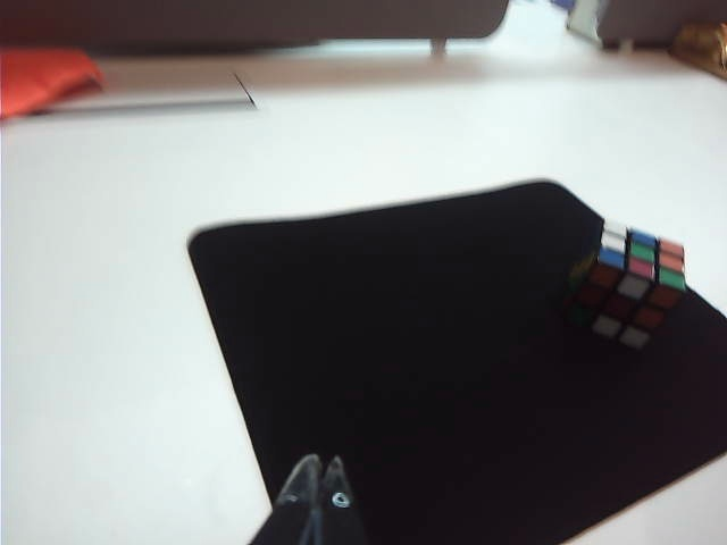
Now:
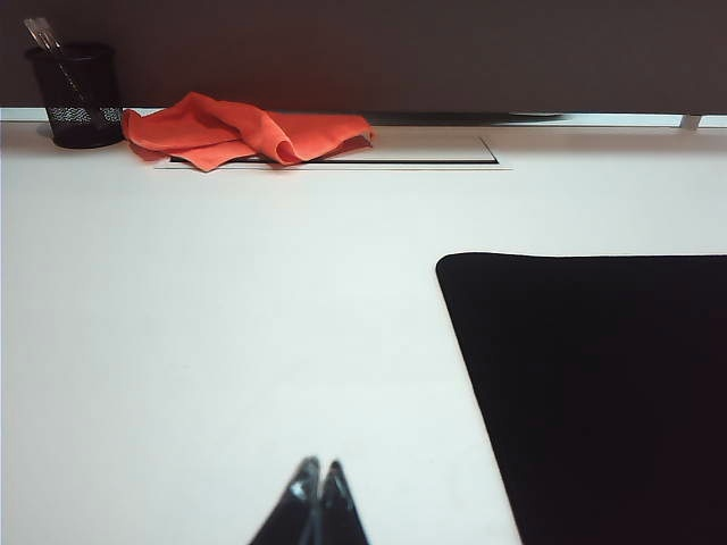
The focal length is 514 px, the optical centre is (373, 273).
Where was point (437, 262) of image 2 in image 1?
[190, 241]
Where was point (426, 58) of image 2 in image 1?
out of view
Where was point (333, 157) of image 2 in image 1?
[50, 107]
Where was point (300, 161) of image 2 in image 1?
[4, 118]
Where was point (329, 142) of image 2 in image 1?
[41, 88]
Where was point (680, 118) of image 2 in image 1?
[430, 42]
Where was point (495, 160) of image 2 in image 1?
[252, 102]
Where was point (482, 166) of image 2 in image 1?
[235, 110]
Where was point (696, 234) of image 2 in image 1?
[440, 175]
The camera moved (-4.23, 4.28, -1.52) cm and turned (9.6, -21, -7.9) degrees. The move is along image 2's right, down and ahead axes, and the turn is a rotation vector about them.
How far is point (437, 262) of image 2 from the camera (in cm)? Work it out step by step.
Match in image 1: (190, 241)
Lens distortion: small
Corrected for the turn = (190, 241) rotated by (-9.6, 21, 7.9) degrees = (385, 317)
Disparity in y = 317 - 262 = 55 px
Pixels from centre = 317 - 273 = 44 px
Depth = (focal length * move down - pixels from centre * move ahead) / disparity = (514 * 4.28 - 44 * (-1.52)) / 55 = (2199.92 - (-66.88)) / 55 = 2266.8 / 55 = 41.2 cm
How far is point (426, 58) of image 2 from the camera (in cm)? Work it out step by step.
Match in image 1: out of view, so can't triangulate
Depth ≈ 65.0 cm
